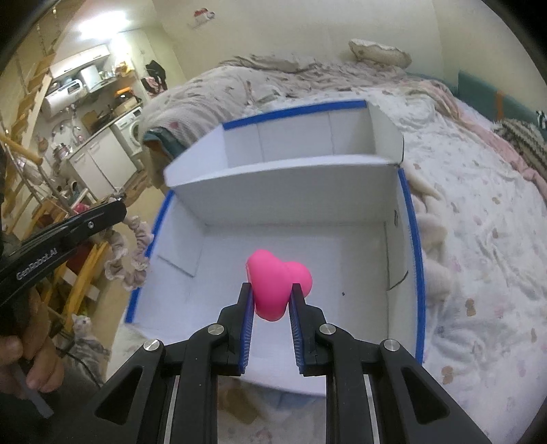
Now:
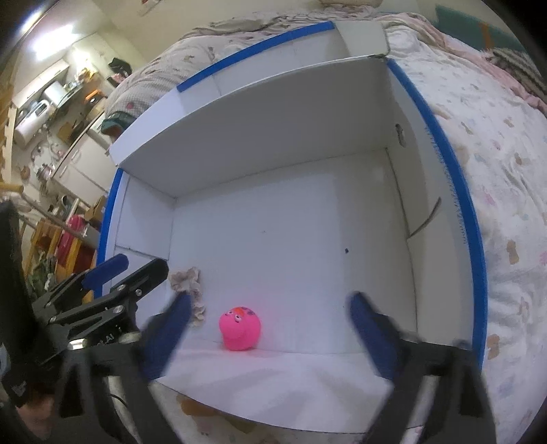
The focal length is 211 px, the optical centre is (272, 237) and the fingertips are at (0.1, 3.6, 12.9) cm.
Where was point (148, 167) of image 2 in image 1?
[196, 197]
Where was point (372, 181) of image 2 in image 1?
[369, 247]
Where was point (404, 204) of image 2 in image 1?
[389, 267]
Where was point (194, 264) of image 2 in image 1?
[219, 284]
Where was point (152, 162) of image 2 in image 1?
[203, 195]
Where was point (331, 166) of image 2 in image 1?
[340, 232]
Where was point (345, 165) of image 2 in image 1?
[352, 232]
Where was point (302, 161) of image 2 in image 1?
[319, 223]
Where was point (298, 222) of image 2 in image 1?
[310, 269]
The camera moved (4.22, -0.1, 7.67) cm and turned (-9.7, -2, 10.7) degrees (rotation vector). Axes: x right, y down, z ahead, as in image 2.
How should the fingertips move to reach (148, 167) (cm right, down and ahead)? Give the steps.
In image 1: (196, 197)
Lens distortion: too large to triangulate
Depth ≈ 23.5 cm
Right of the camera ≈ -16.6 cm
Down from the camera ≈ -9.3 cm
From the fingertips = (right, down, depth) - fingertips = (-16.6, -9.3, 23.5) - (0.1, 3.6, 12.9) = (-16.7, -12.9, 10.6) cm
Would closing now pinch that exact spot? no
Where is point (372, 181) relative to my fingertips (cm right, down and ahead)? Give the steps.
In image 1: (369, 247)
Lens distortion: too large to triangulate
Depth ≈ 20.1 cm
Right of the camera ≈ 10.7 cm
Down from the camera ≈ -6.0 cm
From the fingertips = (right, down, depth) - fingertips = (10.7, -6.0, 20.1) - (0.1, 3.6, 12.9) = (10.6, -9.6, 7.2) cm
Would closing now pinch that exact spot? no
